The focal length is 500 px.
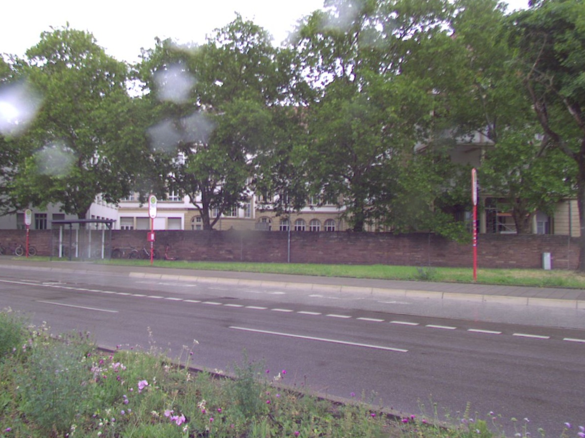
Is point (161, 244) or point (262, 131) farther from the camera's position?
point (161, 244)

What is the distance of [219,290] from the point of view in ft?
54.9

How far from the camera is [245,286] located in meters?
17.8

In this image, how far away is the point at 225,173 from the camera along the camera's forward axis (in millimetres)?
31020

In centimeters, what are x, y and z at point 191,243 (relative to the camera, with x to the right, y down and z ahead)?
(-765, 177, 3696)

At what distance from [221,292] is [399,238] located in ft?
74.9

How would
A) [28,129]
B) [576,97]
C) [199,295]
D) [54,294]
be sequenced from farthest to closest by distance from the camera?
[28,129] > [576,97] > [199,295] > [54,294]

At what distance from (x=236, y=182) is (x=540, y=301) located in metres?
23.6

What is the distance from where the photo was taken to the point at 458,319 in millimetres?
11308

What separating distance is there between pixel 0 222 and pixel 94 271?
117ft

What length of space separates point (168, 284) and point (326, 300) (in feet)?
25.5

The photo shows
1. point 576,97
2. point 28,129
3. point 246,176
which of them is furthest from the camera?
point 28,129

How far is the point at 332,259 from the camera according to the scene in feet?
119

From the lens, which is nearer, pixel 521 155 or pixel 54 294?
pixel 54 294

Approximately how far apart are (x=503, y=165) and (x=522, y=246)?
7.07m

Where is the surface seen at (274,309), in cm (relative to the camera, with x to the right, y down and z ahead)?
(-45, 205, 1167)

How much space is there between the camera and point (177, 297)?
1414cm

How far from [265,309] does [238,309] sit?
65cm

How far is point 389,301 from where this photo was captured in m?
14.2

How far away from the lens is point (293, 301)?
13735 millimetres

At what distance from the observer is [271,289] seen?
1693cm

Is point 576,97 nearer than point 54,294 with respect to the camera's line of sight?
No

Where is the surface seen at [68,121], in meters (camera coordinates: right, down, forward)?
(-16.01, -6.79, 33.84)
